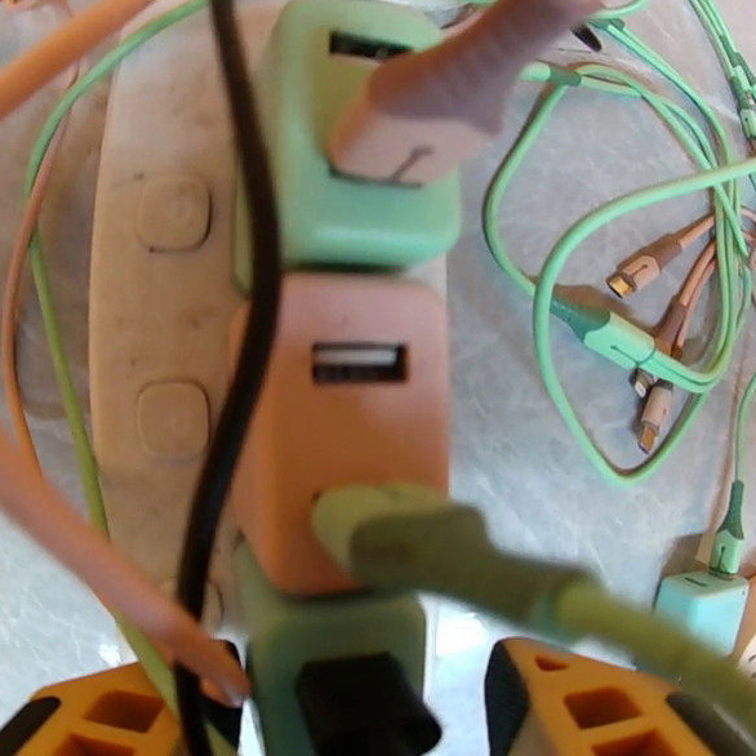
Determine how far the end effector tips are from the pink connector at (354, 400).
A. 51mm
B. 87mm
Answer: A
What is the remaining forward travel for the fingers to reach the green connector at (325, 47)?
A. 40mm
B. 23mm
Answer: B
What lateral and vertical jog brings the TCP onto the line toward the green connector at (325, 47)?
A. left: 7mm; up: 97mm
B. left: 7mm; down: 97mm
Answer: A
